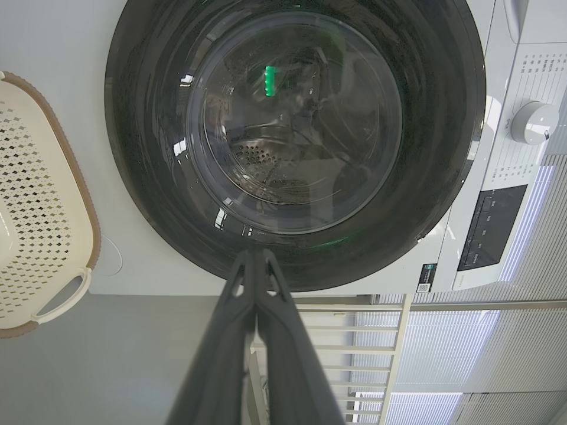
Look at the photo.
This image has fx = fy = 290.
Along the camera's viewing axis, the basket at pixel (63, 147) is 15 inches out.
Of point (61, 46) and point (452, 229), the one farther from the camera is point (452, 229).
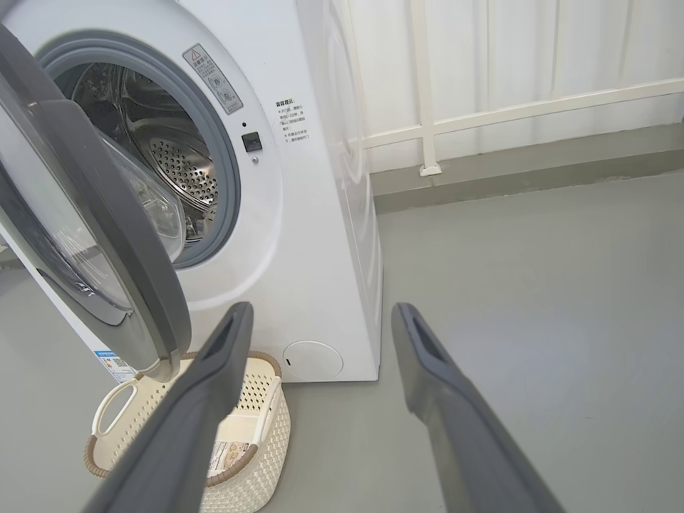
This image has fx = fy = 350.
Along the camera's viewing axis, the drum at pixel (177, 164) is 29 inches out.
Of point (315, 78) and point (243, 257), the one farther from the camera is point (243, 257).
